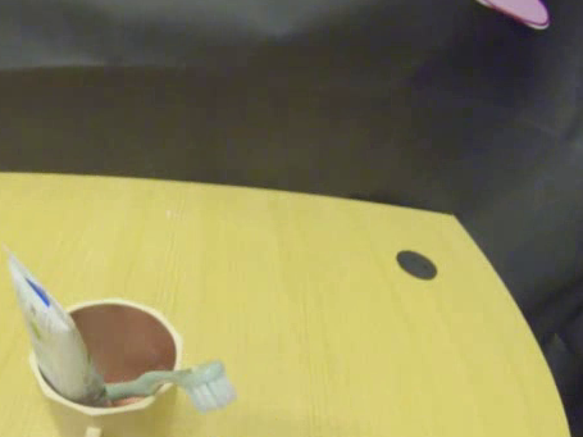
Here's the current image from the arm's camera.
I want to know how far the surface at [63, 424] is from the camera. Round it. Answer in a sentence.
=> The surface at [63, 424] sits 6in from the camera.
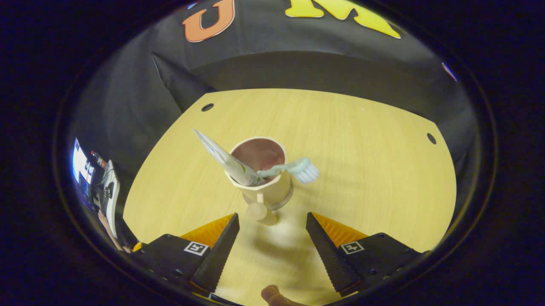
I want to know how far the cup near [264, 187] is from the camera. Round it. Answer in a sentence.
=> The cup near [264, 187] sits 5in from the camera.
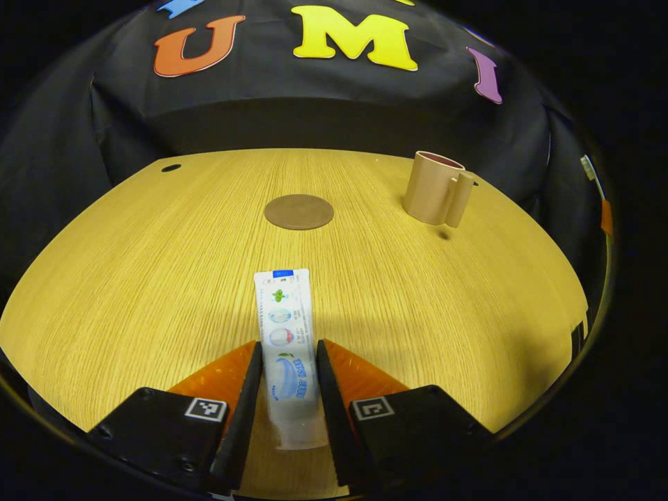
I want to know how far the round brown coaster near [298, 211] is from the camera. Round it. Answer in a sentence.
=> The round brown coaster near [298, 211] sits 12in from the camera.
